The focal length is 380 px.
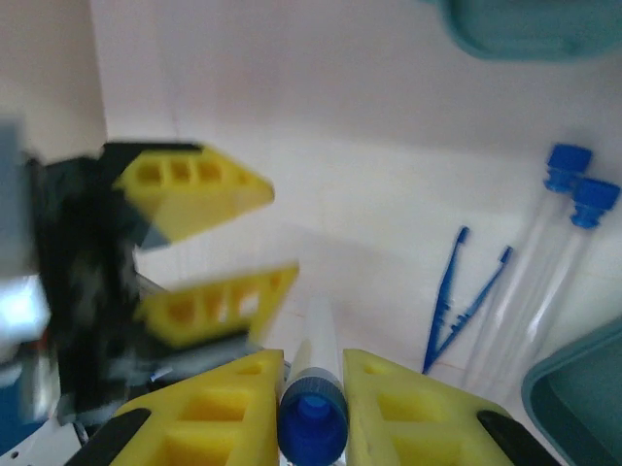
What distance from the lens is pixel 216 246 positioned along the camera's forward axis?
1.311 feet

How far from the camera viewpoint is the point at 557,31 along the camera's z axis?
168 millimetres

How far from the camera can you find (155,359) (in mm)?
122

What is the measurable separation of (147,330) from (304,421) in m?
0.075

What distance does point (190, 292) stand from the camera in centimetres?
13.5

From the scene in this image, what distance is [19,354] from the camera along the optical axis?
0.414ft

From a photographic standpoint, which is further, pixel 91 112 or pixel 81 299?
pixel 91 112

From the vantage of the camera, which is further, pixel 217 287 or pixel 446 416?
pixel 217 287

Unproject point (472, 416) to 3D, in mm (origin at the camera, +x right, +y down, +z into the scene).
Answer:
(27, 30, 61)

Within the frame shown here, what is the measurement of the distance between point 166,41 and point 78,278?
34.4 cm

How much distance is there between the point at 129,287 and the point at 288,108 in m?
0.182

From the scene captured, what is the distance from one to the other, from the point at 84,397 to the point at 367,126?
20.5 cm

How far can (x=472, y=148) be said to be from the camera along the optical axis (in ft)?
0.667

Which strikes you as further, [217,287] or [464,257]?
[464,257]

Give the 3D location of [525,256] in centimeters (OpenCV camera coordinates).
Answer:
(11.1, 1.2, 19.5)

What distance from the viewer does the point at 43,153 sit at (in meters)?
0.545

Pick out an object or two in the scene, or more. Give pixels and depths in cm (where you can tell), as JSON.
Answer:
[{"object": "clear tube", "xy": [321, 341]}, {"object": "round-rimmed teal tray", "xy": [584, 387], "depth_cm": 18.6}]

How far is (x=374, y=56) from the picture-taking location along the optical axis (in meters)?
0.232
